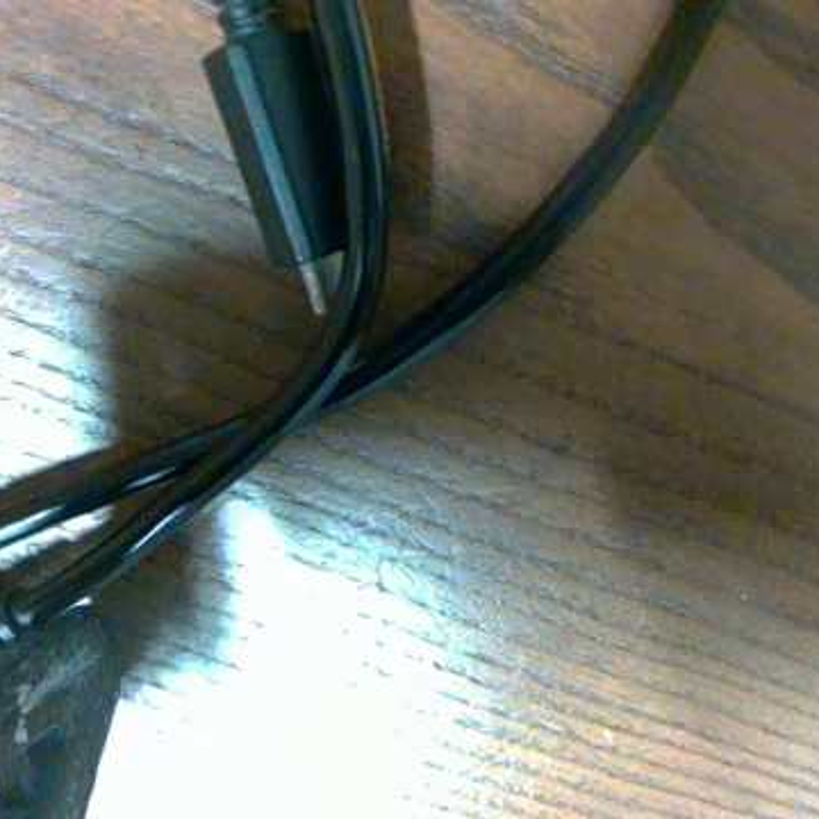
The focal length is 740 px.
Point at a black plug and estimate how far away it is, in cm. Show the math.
Pixel: (267, 78)
Endpoints: (239, 167), (336, 134)
Size in the image = √((336 − 239)² + (167 − 134)²) = 102 px
Physical size ≈ 1.1 cm
Depth = focal length × physical size / size in the image = 740 × 1.1 / 102 = 8.0 cm
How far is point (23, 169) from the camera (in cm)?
8.2
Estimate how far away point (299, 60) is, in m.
0.075
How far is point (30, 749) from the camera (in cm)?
7.9
